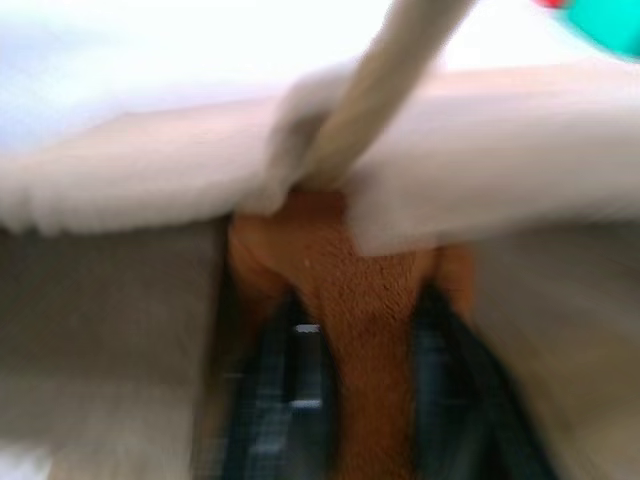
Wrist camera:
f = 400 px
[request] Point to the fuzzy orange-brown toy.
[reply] 371,301
